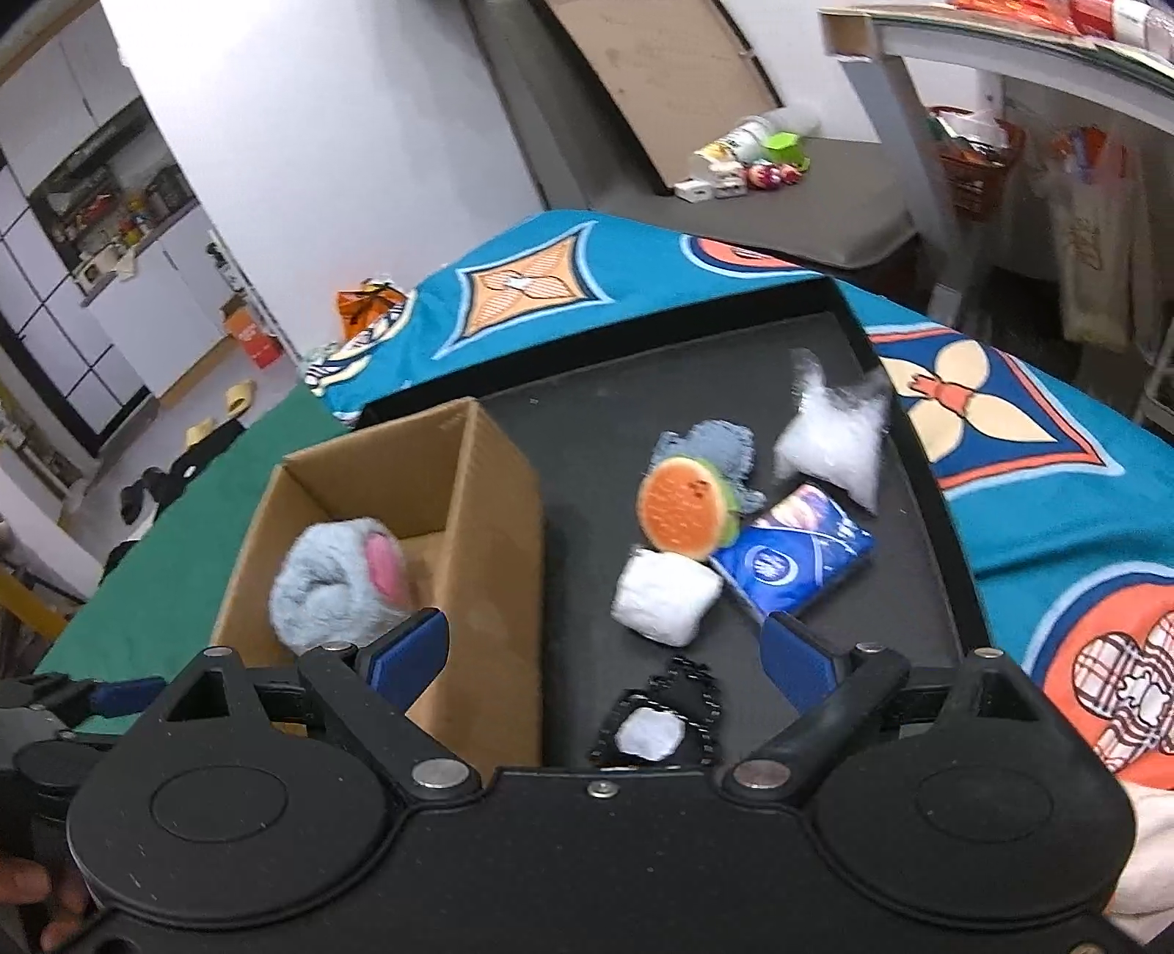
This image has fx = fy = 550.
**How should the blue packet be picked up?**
Gently, by its sides.

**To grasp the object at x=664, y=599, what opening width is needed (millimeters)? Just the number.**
45

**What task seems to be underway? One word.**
Sorting

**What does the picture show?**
A gripper with blue-tipped fingers is over a black tray of small items and an open cardboard box, on a bed with a colourful patterned cover.

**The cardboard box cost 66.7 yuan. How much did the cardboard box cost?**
The cardboard box cost 66.7 yuan.

